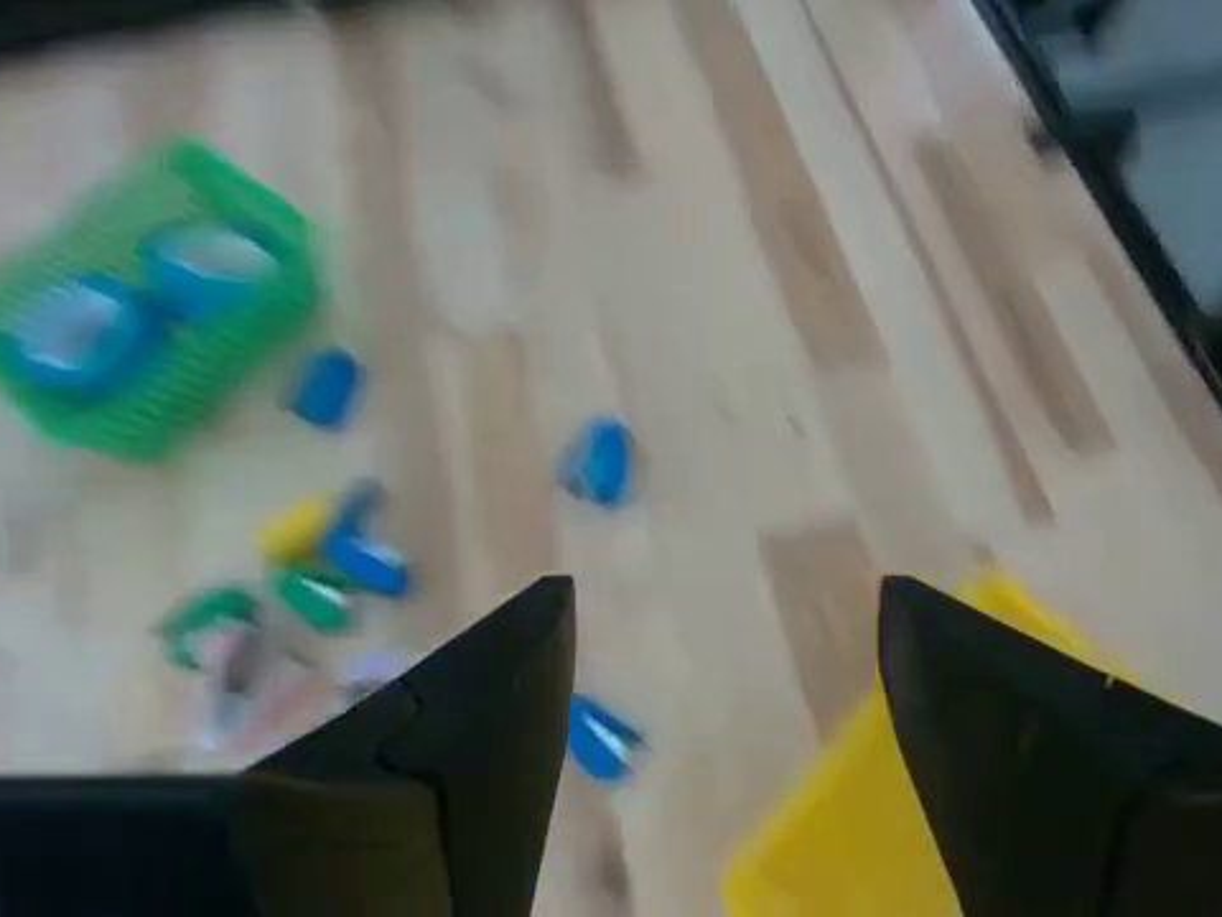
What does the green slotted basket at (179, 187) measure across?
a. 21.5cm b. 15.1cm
b
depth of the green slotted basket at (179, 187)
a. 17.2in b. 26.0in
a
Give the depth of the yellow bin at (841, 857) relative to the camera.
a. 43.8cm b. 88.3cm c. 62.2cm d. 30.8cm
d
